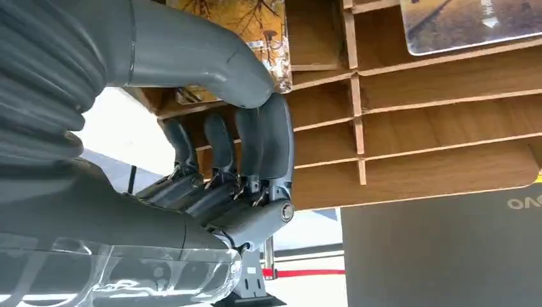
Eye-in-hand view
Depth reading at the spot at (x=105, y=119) in inches? A rough figure will do. Answer: Roughly 11 in from the viewpoint.
Depth reading at the spot at (x=486, y=197) in inches? A rough figure will do. Answer: Roughly 9 in from the viewpoint.
Depth reading at the spot at (x=438, y=38) in inches? A rough figure will do. Answer: Roughly 3 in from the viewpoint.
Depth reading at the spot at (x=397, y=272) in inches? A rough figure will do. Answer: Roughly 9 in from the viewpoint.
Depth reading at the spot at (x=496, y=274) in inches? A rough figure will do. Answer: Roughly 8 in from the viewpoint.
Depth reading at the spot at (x=440, y=257) in inches? A rough figure will do. Answer: Roughly 9 in from the viewpoint.
Could you tell me how far apart the spot at (x=486, y=197) and the spot at (x=438, y=38) really are in inches? A rough figure will do. Answer: About 8 in, straight-line.
